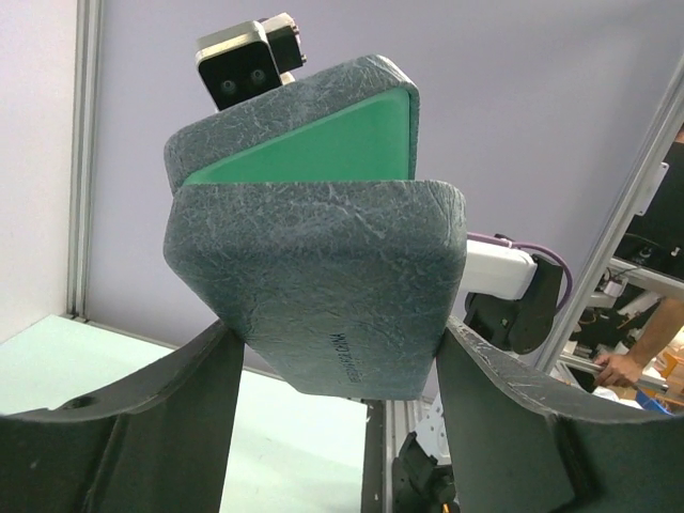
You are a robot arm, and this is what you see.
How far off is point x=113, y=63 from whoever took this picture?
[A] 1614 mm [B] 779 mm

[B]

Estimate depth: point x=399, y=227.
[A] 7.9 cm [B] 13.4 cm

[A]

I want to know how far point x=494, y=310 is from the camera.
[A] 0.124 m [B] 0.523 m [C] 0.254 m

[B]

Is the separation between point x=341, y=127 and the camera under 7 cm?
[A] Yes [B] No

[B]

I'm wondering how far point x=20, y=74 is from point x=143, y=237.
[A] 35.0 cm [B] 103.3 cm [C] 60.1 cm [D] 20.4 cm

[A]

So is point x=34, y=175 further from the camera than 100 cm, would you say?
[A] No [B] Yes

[A]

